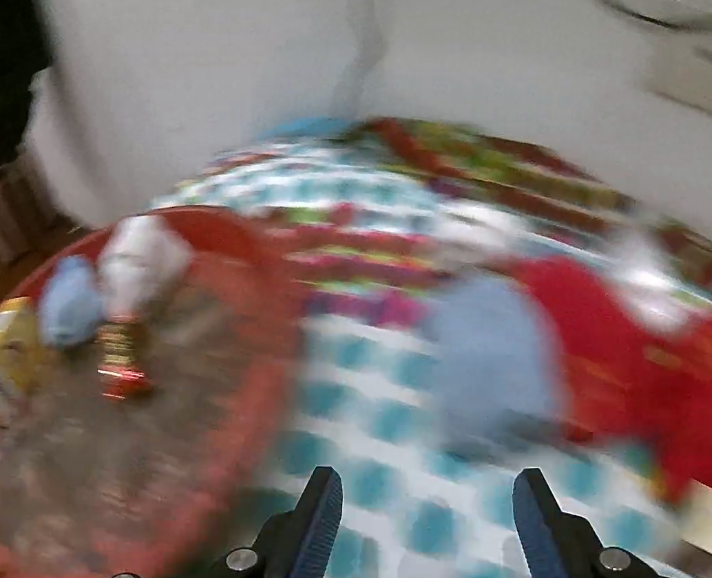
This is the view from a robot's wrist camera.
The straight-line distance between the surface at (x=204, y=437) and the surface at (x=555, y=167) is 332 mm.
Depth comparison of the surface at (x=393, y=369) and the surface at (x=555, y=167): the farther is the surface at (x=555, y=167).
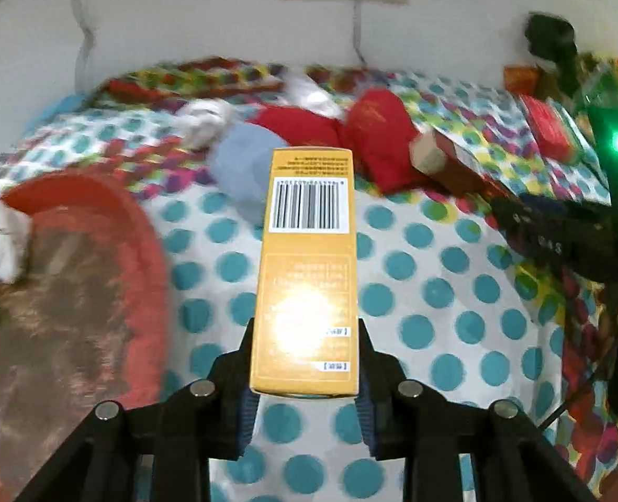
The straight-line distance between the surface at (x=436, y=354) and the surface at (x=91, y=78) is 522 mm.
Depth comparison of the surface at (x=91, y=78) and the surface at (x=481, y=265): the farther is the surface at (x=91, y=78).
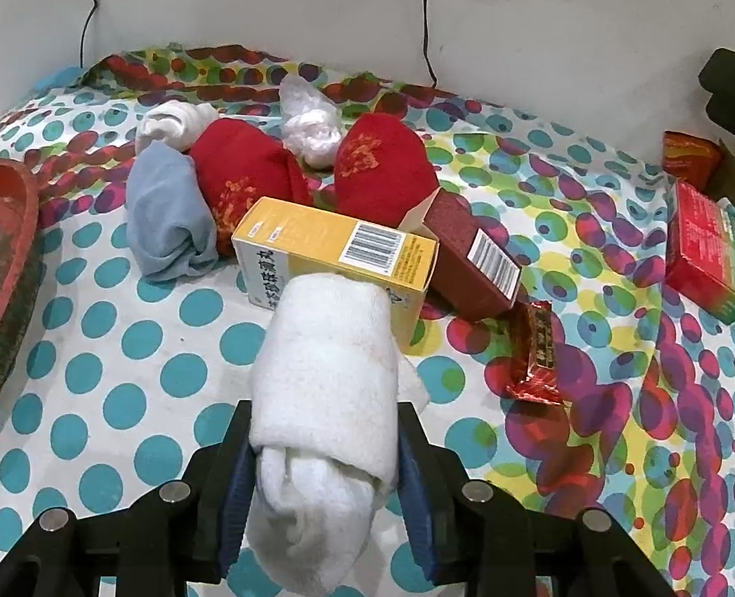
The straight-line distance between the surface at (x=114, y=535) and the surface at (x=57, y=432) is 146 mm.
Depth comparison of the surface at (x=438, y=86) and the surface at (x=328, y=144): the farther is the surface at (x=438, y=86).
